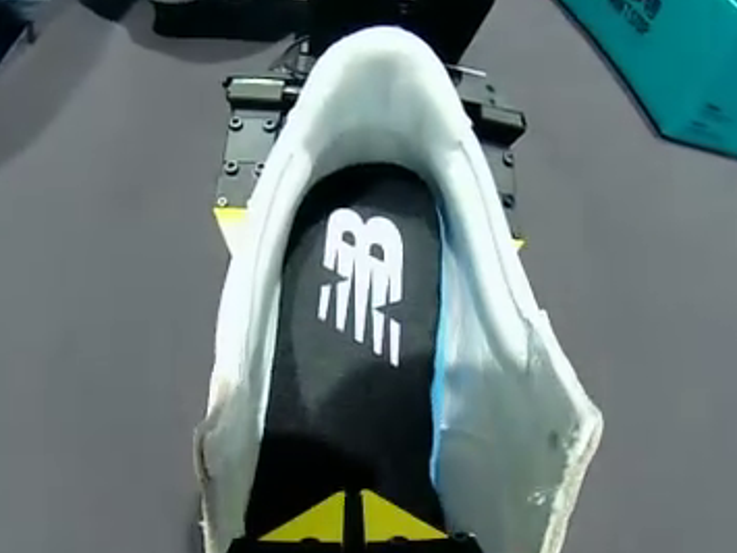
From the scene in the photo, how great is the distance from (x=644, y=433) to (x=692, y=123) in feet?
0.85

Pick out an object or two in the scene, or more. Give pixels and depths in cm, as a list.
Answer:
- black insole (353, 273): 15.4 cm

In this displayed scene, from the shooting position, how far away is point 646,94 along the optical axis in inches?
12.00

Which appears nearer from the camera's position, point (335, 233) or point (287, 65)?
point (335, 233)

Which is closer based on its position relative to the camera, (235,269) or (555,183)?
(235,269)

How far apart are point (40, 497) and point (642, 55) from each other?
517 millimetres

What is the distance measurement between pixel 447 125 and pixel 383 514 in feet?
0.35

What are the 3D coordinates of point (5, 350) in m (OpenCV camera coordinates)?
(-0.197, 0.032, 0.177)

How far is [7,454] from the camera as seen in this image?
0.15m

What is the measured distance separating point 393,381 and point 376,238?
0.05m

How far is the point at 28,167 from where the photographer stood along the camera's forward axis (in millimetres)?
238

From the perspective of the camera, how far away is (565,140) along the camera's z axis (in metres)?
0.28

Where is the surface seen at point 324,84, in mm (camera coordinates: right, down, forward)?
(-12, -53, 114)

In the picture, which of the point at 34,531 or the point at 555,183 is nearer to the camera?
the point at 34,531

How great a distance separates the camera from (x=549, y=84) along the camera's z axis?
12.07 inches

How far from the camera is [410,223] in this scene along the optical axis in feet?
0.53

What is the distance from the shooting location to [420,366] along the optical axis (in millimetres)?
146

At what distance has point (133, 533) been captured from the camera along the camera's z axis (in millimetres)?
144
